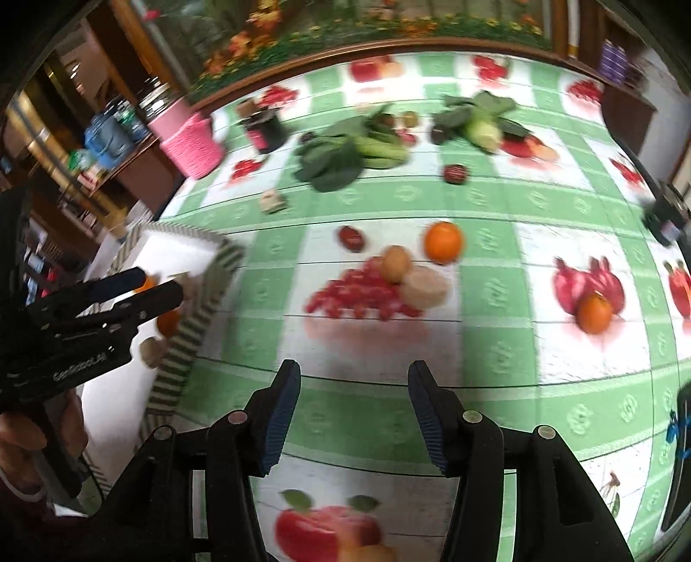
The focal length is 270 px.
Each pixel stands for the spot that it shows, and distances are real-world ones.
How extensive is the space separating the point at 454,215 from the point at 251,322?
20.1 cm

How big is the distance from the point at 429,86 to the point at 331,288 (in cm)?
37.8

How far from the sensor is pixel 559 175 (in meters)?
0.21

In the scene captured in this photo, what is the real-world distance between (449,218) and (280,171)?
0.731 ft

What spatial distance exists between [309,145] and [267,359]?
9.49 inches

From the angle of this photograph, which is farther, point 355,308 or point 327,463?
point 355,308

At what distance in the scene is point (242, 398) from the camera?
0.19 meters

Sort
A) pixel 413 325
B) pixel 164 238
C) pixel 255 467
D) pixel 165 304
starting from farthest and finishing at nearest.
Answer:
pixel 164 238
pixel 413 325
pixel 165 304
pixel 255 467

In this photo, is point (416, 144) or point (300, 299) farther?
point (416, 144)

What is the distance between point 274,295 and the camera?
0.22 meters

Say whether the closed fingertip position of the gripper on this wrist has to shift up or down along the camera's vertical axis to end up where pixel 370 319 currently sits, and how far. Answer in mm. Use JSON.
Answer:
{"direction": "up", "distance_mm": 21}

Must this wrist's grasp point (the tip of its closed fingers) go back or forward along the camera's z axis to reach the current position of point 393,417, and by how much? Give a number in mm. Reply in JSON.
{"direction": "forward", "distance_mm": 32}

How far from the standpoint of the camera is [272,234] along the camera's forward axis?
10.14 inches

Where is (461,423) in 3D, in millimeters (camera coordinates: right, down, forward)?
(35, 40, 72)

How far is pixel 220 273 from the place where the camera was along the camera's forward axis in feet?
0.74

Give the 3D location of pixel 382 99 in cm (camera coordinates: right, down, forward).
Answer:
(4.9, -32.1, 34.2)

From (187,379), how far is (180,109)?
1.264 ft

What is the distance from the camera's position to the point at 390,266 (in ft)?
0.61

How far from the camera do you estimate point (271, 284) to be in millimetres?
230

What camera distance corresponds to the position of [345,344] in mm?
190

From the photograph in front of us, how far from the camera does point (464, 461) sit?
6.2 centimetres

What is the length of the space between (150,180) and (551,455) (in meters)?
1.71

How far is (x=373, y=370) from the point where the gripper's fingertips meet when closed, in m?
0.05

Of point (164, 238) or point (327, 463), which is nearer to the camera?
point (327, 463)

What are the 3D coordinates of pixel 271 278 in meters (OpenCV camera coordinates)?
(-0.073, -0.017, 0.233)

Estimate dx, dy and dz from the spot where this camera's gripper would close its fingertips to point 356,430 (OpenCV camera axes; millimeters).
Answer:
(1, 52, 33)

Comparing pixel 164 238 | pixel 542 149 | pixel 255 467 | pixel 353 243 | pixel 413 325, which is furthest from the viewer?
pixel 164 238
